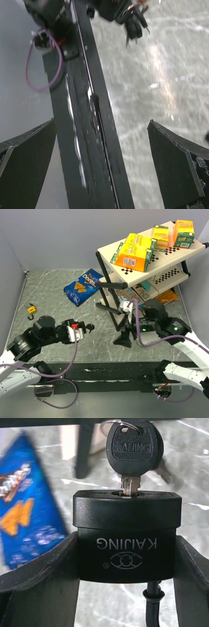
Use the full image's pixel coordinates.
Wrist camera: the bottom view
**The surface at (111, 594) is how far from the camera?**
About 0.435 meters

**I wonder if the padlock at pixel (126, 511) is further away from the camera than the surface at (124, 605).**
No

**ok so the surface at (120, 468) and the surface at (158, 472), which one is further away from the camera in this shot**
The surface at (158, 472)

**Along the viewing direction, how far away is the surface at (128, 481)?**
About 0.131 meters

